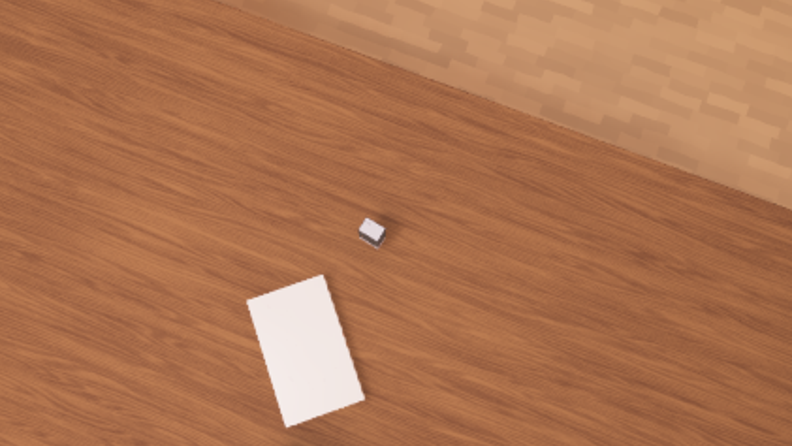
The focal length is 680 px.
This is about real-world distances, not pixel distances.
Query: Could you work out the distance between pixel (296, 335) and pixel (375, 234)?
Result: approximately 7.2 inches
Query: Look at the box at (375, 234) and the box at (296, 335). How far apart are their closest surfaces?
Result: approximately 3.1 inches
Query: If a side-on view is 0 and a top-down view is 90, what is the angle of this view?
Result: approximately 79°
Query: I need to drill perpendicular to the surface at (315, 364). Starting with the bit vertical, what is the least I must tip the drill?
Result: approximately 0°
